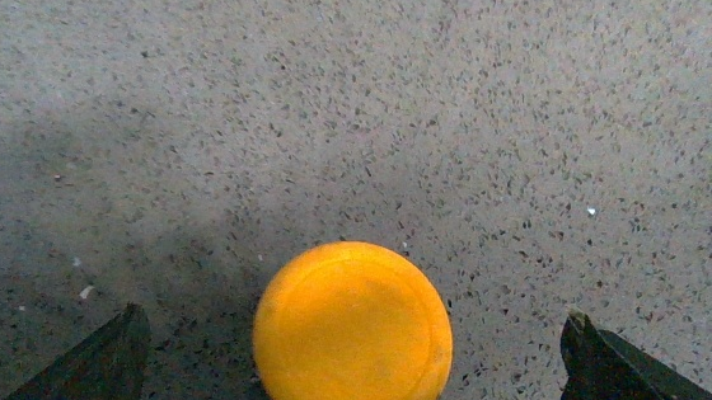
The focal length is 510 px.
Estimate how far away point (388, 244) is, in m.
0.178
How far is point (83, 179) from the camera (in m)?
0.184
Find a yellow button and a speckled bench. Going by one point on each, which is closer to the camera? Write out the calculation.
Yellow button: at (352, 342), depth ~ 9.0 cm
Speckled bench: at (280, 59), depth ~ 21.1 cm
Compare the depths: 9.0 < 21.1
Closer to the camera: yellow button
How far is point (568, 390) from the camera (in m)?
0.098
